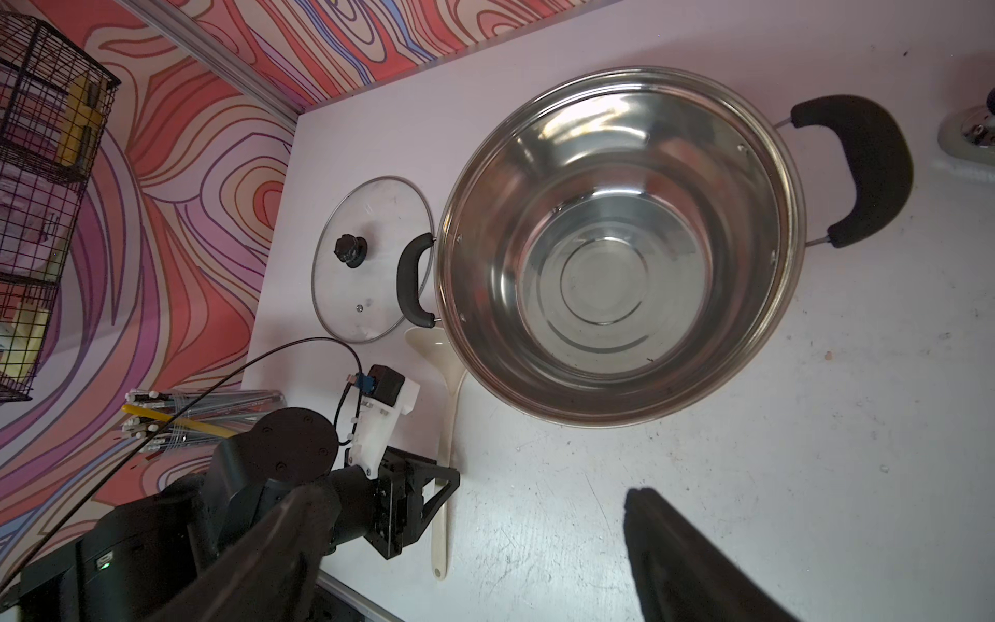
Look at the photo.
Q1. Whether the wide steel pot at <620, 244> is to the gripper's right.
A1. yep

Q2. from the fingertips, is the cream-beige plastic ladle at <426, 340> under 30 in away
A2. yep

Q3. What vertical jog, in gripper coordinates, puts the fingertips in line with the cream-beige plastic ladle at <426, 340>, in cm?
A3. 15.2 cm down

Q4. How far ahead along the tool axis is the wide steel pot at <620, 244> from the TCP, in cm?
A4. 29.5 cm

